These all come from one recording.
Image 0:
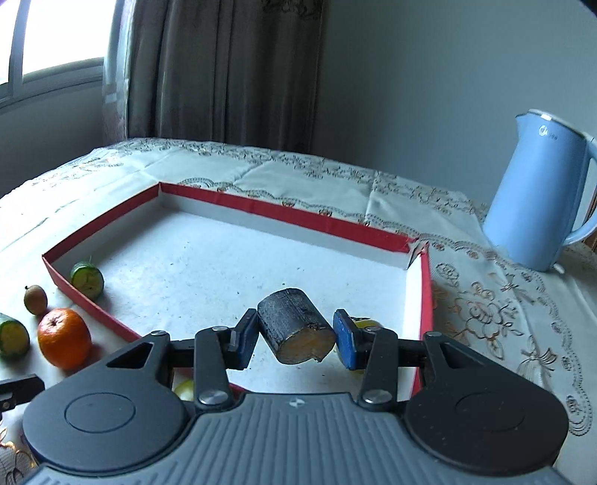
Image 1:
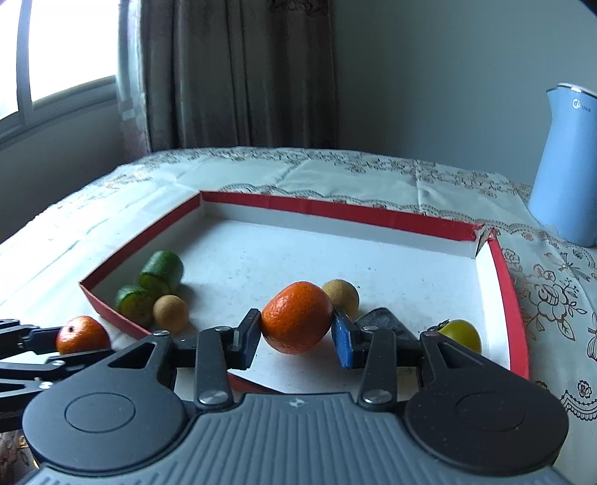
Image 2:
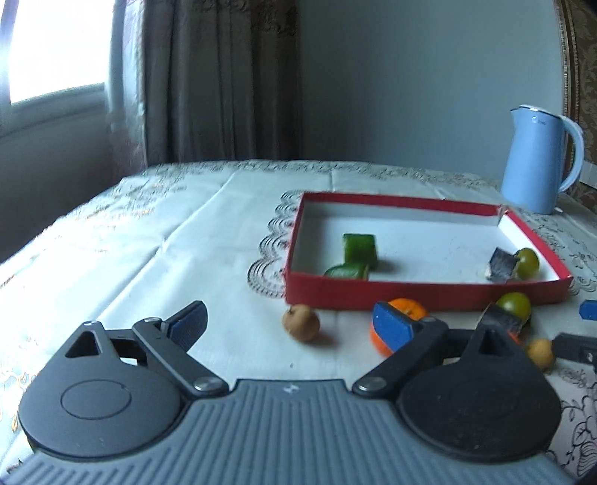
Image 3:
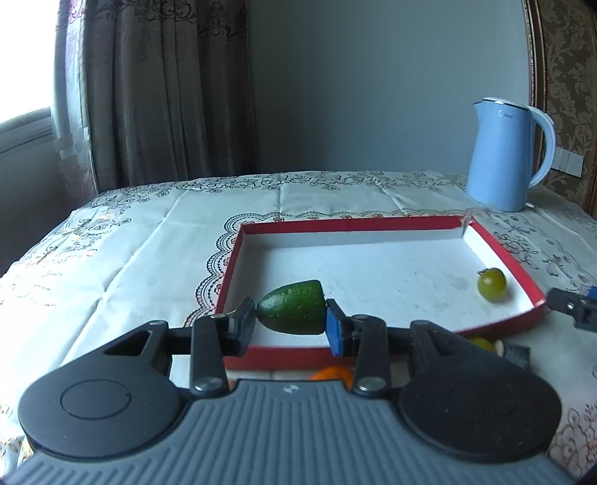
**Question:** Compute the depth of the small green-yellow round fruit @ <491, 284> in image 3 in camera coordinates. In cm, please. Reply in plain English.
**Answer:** The z-distance from the camera to the small green-yellow round fruit @ <491, 284> in image 3 is 22.8 centimeters.

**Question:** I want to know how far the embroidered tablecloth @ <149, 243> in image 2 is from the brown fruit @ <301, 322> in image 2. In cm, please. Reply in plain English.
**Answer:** The segment joining the embroidered tablecloth @ <149, 243> in image 2 and the brown fruit @ <301, 322> in image 2 has a length of 23.4 centimeters.

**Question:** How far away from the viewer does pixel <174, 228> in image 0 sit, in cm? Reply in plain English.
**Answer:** Pixel <174, 228> in image 0 lies at roughly 29.6 centimeters from the camera.

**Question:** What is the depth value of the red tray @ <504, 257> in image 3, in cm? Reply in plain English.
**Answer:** The range from the camera to the red tray @ <504, 257> in image 3 is 26.2 centimeters.

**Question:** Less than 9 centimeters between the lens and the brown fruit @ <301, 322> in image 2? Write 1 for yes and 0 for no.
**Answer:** 0

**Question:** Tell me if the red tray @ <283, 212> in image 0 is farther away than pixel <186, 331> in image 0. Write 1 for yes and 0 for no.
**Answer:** 1

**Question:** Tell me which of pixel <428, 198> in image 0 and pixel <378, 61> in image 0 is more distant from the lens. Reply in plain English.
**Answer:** Seen from the camera, of pixel <428, 198> in image 0 and pixel <378, 61> in image 0 the further one is pixel <378, 61> in image 0.

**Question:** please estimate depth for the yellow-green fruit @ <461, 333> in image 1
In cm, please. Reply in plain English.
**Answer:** The camera sees the yellow-green fruit @ <461, 333> in image 1 at a depth of 13.4 centimeters.

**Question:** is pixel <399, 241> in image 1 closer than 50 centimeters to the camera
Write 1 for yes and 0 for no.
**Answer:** 1

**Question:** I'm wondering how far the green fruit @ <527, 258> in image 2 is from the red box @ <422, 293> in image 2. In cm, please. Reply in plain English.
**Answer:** The distance separating the red box @ <422, 293> in image 2 and the green fruit @ <527, 258> in image 2 is roughly 16.7 centimeters.

